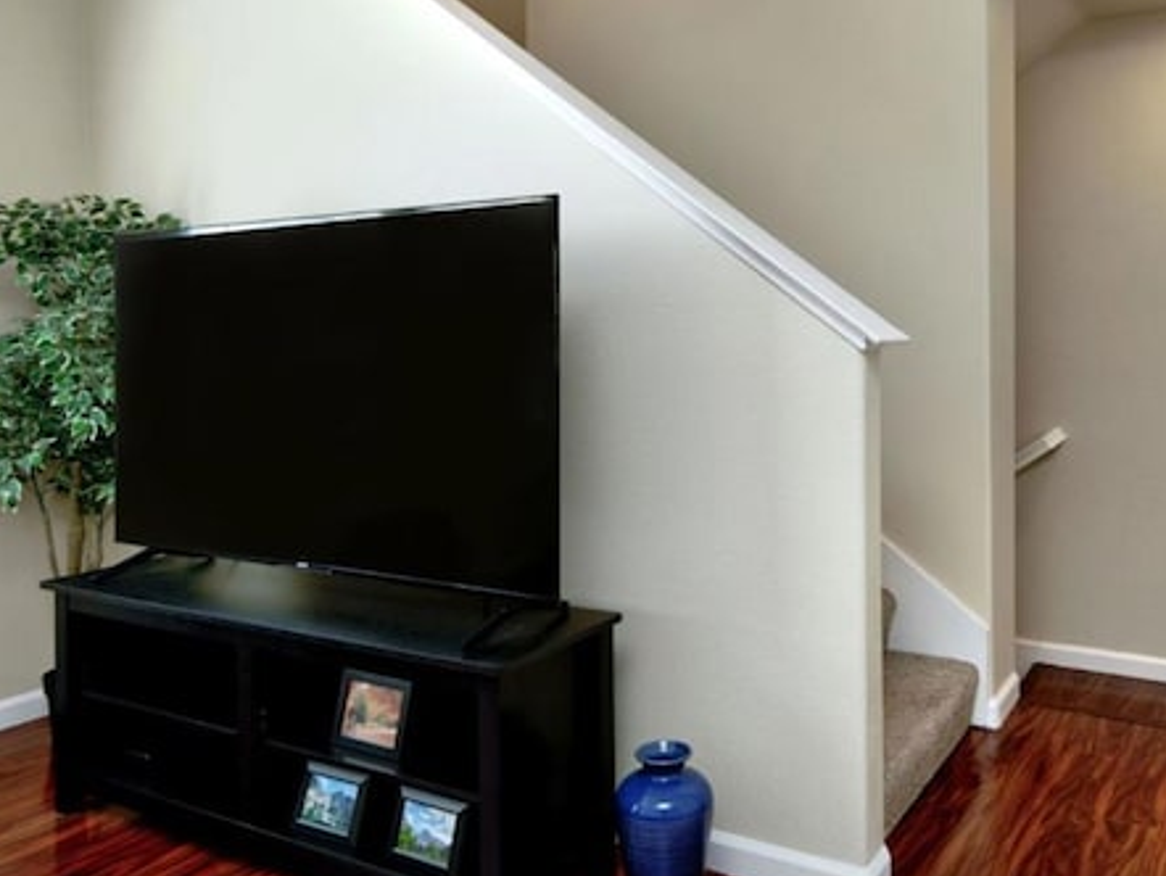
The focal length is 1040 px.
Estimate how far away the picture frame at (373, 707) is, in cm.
217.0
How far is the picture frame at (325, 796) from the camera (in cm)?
221.9
